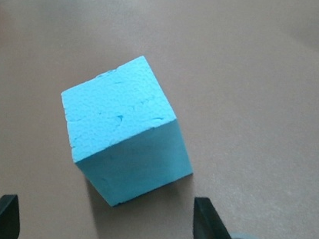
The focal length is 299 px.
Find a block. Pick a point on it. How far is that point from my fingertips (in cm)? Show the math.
Where the fingertips would meet: at (109, 203), depth ≈ 16.4 cm
Block: at (125, 128), depth ≈ 16.3 cm
Forward = object depth − fingertip depth = 16.3 − 16.4 = -0.1 cm
Right of the fingertips ≈ 0.9 cm
Down from the fingertips ≈ -4.1 cm
Distance = √(forward² + right² + down²) = √((-0.1)² + 0.9² + (-4.1)²) = 4.2 cm
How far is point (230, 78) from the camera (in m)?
0.243
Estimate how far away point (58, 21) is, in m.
0.388
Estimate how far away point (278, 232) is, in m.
0.162
